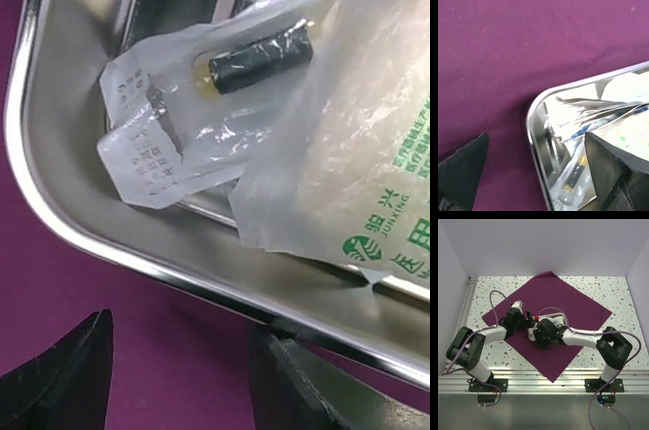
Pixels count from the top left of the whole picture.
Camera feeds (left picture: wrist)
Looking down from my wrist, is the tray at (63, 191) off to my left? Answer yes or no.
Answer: Yes.
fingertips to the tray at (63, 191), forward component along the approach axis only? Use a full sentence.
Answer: In the pointing direction, the distance still to close between the jaws and the tray at (63, 191) is 2.2 cm.
